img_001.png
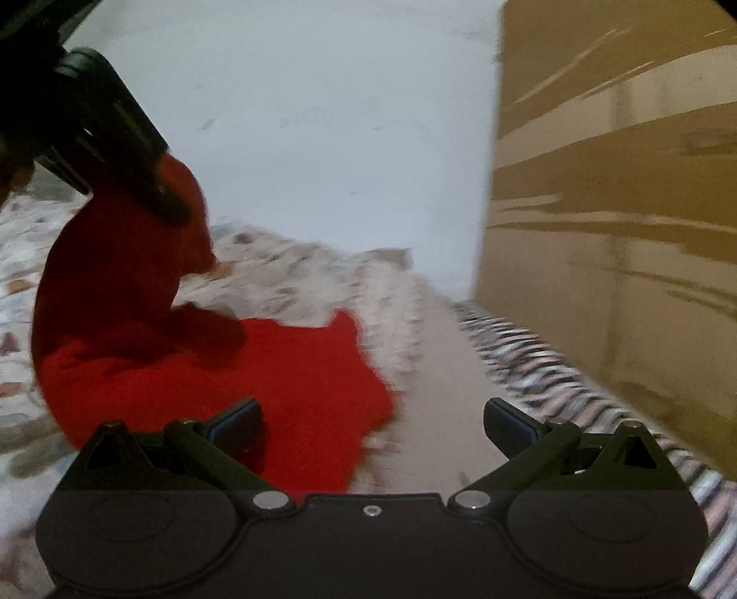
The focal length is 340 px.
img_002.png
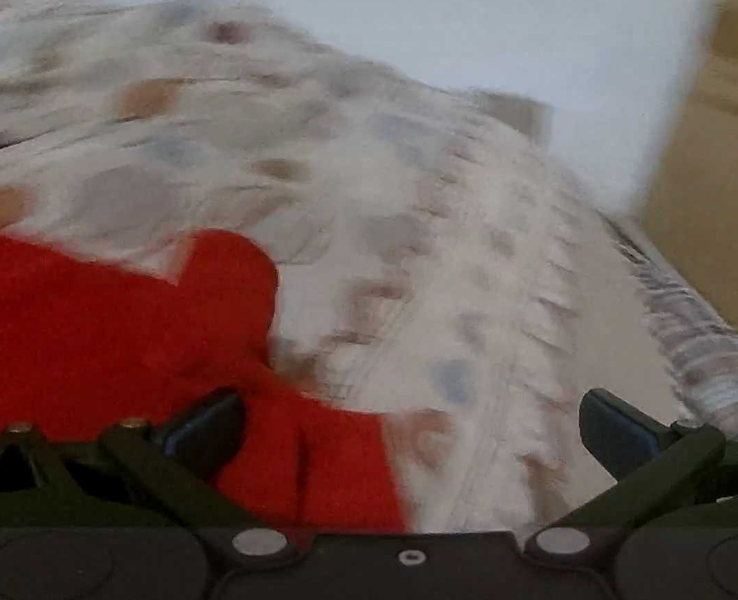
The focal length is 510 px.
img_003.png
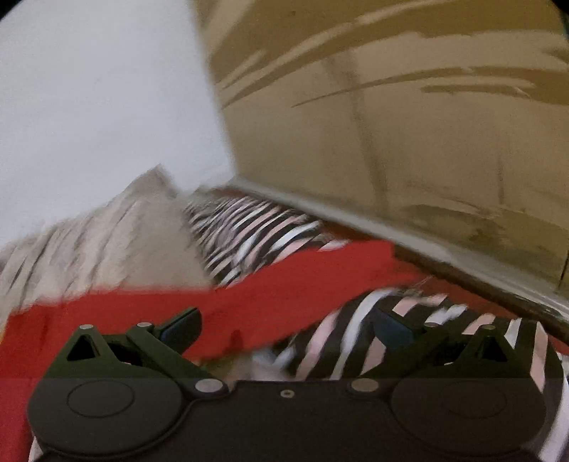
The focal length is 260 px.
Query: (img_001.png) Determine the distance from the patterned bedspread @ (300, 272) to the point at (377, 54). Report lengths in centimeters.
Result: About 135 centimeters.
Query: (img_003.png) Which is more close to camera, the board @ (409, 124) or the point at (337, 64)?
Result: the board @ (409, 124)
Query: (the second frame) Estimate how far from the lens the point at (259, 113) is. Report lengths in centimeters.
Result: Estimated at 40 centimeters.
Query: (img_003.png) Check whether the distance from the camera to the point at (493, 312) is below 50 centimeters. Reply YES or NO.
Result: YES
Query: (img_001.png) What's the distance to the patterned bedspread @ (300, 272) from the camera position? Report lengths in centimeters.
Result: Maybe 67 centimeters.
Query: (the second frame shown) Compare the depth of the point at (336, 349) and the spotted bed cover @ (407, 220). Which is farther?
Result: The spotted bed cover @ (407, 220) is farther.
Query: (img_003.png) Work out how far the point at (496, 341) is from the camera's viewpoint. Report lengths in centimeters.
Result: Close to 6 centimeters.
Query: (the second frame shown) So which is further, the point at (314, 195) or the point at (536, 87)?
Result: My answer is the point at (536, 87).
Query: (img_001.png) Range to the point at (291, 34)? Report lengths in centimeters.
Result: The point at (291, 34) sits about 125 centimeters away.
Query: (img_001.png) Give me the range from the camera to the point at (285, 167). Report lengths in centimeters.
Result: 143 centimeters from the camera.
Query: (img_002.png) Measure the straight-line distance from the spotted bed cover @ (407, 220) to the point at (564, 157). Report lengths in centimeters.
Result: It comes to 104 centimeters.
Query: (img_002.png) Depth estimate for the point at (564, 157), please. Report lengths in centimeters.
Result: The camera is 124 centimeters from the point at (564, 157).
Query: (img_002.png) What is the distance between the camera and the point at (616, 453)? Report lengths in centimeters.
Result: The depth is 11 centimeters.
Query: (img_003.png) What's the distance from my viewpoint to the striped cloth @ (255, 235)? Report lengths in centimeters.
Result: It's about 38 centimeters away.
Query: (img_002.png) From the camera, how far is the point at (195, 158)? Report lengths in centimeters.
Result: The point at (195, 158) sits about 34 centimeters away.
